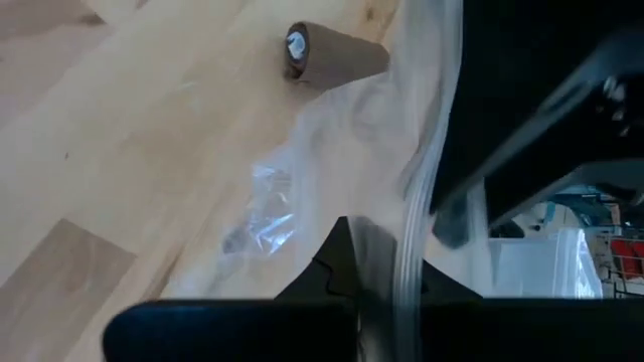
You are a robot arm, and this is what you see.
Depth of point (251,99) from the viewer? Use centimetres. ~25.5cm
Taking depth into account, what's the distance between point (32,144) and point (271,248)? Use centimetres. ~16.2cm
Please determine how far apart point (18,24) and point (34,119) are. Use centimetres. ~4.7cm
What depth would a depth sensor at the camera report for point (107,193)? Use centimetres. ~18.5cm
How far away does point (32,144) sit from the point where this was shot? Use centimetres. ~16.3cm
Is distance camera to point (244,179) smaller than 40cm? yes
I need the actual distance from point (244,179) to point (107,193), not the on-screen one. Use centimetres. ~9.0cm
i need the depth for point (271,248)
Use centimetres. ~26.2cm
